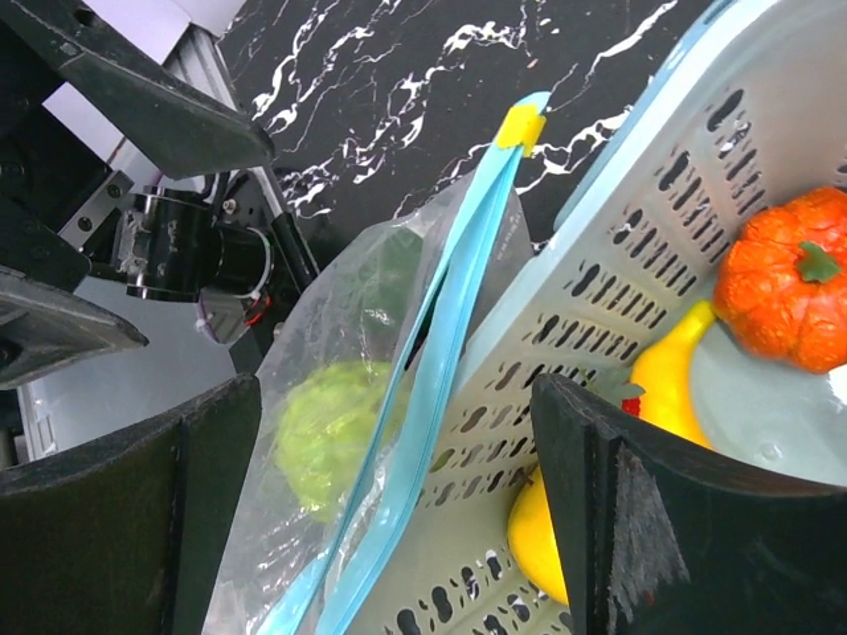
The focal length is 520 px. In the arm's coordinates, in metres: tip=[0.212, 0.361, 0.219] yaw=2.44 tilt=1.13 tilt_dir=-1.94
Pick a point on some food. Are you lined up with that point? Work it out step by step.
Food: pixel (781, 291)
Going straight down, the gripper lands at: (446, 383)
Offset right in the image ≈ 0.098 m
Offset up in the image ≈ 0.040 m
Image right, in the arm's axes = (cos(yaw), sin(yaw)) = (cos(2.44), sin(2.44)) = (-0.764, 0.645)
Image up, in the arm's axes = (-sin(yaw), cos(yaw)) = (-0.645, -0.764)
Move = offset right × image right + offset up × image up = 0.098 × (-0.764, 0.645) + 0.040 × (-0.645, -0.764) = (-0.101, 0.033) m
Goal = tip + move = (0.212, 0.361) + (-0.101, 0.033) = (0.111, 0.394) m
Length of the move = √((-0.101)² + 0.033²) = 0.106 m
Lined up (within 0.02 m)? 0.106 ≥ 0.02, so no
